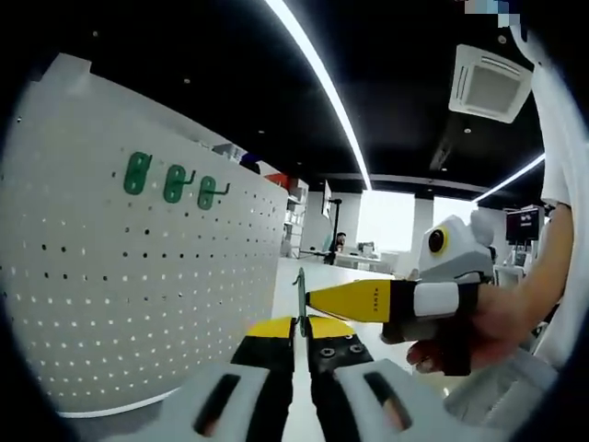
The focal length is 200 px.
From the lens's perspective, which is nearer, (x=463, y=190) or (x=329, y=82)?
(x=329, y=82)

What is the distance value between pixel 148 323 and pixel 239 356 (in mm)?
197

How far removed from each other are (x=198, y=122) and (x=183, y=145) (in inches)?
129.33

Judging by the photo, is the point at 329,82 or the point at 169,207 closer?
the point at 169,207

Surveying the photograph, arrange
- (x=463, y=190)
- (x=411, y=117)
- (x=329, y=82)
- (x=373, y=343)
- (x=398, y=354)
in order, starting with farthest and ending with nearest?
(x=463, y=190) → (x=411, y=117) → (x=329, y=82) → (x=373, y=343) → (x=398, y=354)

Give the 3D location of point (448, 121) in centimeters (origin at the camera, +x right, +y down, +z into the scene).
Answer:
(229.0, -157.0, 195.8)

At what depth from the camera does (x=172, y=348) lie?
0.187m

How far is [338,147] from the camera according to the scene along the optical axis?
363.8 cm

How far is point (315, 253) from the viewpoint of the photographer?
2.127m

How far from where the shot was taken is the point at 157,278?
0.584 ft

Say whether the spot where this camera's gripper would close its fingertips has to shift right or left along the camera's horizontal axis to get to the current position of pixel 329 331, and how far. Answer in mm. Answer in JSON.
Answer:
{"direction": "right", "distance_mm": 18}

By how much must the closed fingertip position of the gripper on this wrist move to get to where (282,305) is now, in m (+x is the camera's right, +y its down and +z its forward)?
(-0.052, 0.255, 0.573)

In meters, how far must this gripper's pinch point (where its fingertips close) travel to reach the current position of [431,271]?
0.133

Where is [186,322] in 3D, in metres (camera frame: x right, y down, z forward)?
(-0.154, 0.136, 0.214)

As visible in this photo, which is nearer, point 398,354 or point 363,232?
point 398,354

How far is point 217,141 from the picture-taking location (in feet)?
9.708

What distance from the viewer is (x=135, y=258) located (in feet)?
0.499

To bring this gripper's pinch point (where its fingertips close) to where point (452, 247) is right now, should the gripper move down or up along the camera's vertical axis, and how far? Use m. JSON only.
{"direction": "up", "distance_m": 0.031}

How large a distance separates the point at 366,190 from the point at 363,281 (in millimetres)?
5567

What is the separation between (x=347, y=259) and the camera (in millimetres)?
3322

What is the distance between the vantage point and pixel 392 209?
5.031m

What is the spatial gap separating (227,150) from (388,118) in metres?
2.545

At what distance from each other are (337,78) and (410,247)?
458.2 cm

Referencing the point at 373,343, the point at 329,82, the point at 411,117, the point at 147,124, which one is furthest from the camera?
the point at 411,117

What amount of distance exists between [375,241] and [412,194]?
182.4cm

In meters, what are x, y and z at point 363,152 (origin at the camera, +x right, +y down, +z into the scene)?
(1.363, -1.483, 3.638)

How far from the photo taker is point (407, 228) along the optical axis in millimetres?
4825
